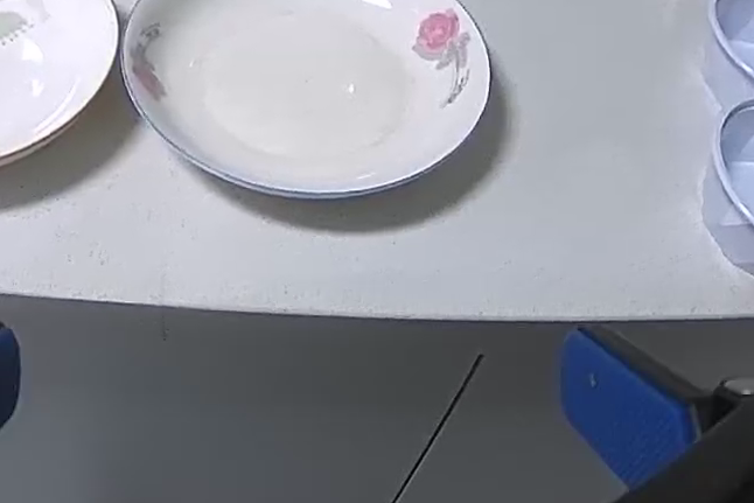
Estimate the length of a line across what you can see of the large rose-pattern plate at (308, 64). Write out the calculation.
Real size ≈ 20.3 cm
Edge pixels: (124, 38), (491, 99)
Size in the image = √((491 − 124)² + (99 − 38)²) = 372 px
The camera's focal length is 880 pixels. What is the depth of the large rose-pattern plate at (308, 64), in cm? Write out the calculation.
Depth = focal length × real size / size in the image = 880 × 20.3 / 372 = 48.0 cm
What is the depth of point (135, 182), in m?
0.451
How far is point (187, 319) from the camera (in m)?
0.413
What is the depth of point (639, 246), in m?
0.447
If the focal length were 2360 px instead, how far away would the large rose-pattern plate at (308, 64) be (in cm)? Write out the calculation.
Depth = focal length × real size / size in the image = 2360 × 20.3 / 372 = 128.8 cm
